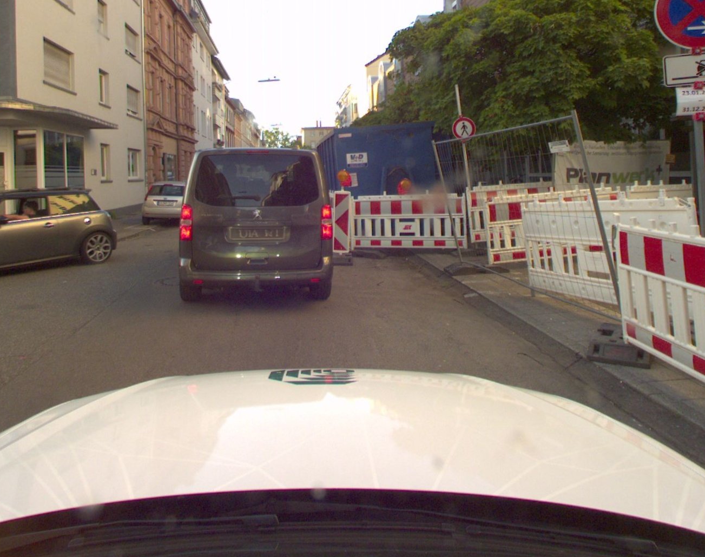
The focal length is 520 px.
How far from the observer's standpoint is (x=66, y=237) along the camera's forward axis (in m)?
8.68

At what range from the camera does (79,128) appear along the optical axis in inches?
643

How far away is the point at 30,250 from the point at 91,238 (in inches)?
41.2

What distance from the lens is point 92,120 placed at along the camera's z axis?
14.8m

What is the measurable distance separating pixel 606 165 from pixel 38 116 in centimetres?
1417

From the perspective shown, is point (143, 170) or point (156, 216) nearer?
point (156, 216)

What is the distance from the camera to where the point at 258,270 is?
19.4ft

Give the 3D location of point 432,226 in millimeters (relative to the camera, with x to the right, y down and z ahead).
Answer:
(1710, -1156, 11709)

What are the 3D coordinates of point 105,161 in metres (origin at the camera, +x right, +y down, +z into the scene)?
(-9.77, -4.43, 19.44)

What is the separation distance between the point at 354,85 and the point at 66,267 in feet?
218

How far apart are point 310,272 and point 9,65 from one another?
1129 centimetres

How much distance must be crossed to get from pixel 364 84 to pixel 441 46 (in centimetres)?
5491

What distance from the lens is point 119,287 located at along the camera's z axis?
7089mm

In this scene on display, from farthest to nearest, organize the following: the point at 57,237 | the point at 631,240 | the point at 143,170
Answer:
1. the point at 143,170
2. the point at 57,237
3. the point at 631,240

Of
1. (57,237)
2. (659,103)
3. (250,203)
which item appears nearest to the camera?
(250,203)

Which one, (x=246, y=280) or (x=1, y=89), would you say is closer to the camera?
(x=246, y=280)

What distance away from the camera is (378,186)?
37.3 ft

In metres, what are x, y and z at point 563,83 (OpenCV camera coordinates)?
(3.40, -3.11, 8.39)

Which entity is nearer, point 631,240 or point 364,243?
point 631,240

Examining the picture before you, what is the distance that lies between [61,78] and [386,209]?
39.9 ft

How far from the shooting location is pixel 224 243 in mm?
5862

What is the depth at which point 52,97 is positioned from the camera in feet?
46.9

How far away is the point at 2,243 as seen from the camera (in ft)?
25.5
